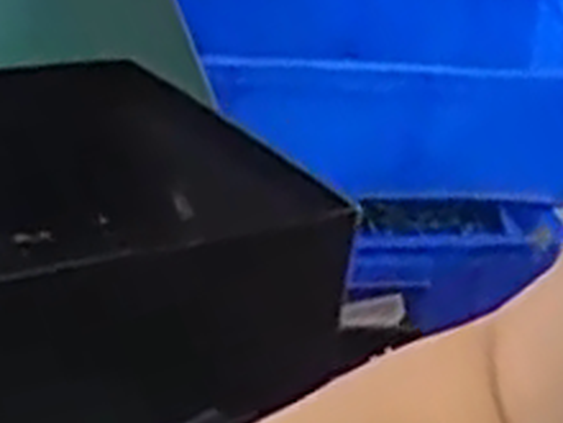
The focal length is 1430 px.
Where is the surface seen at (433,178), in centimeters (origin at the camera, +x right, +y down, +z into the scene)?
(13.6, -2.9, 128.9)

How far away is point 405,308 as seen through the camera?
4.265ft

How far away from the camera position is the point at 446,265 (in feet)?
4.289

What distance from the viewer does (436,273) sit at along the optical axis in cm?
130.5

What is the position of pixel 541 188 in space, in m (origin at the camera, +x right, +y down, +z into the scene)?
(0.238, -0.021, 1.323)

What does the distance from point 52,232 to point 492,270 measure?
71.4cm

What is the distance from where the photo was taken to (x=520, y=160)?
1302 mm

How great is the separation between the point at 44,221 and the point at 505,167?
0.726m

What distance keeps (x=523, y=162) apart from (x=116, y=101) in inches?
28.60

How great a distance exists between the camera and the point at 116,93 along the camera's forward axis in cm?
63.8

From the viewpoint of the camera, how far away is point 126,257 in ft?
1.611

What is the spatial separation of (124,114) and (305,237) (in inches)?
4.90

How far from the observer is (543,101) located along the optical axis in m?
1.296

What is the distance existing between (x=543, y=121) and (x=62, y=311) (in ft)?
2.875

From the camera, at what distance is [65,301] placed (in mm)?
485

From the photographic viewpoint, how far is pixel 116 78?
645 mm

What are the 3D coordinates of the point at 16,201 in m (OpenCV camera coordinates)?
(-0.118, -0.005, 0.639)
